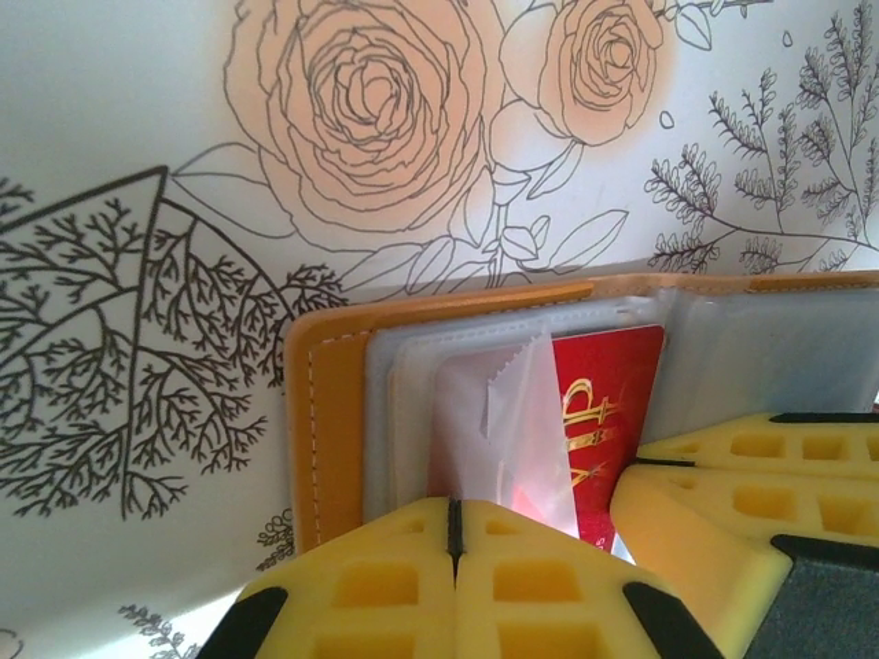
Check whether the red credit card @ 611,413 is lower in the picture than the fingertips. no
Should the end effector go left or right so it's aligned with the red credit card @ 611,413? right
